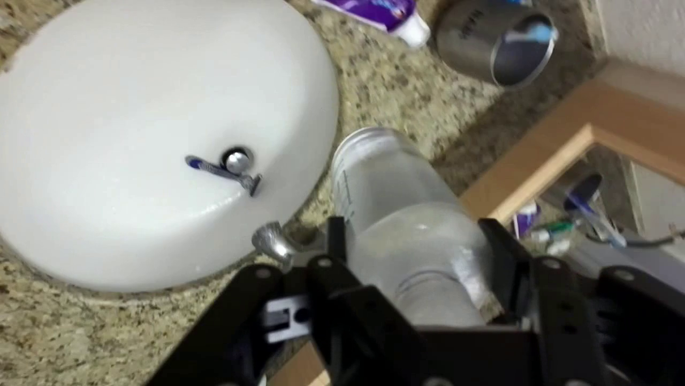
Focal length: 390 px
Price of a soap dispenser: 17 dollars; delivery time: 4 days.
Input: Need to know the nearer one: the surface at column 554, row 329 or the surface at column 101, row 160. Reply in plain English.
Output: In this photo, of the surface at column 554, row 329 and the surface at column 101, row 160, the one closer to the camera is the surface at column 554, row 329.
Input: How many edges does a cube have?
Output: A cube has 12 edges.
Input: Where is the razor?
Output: In the sink
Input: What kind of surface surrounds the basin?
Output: A speckled stone-look countertop
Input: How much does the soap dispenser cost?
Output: The soap dispenser costs 17 dollars.
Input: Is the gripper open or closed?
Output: Open, around a bottle
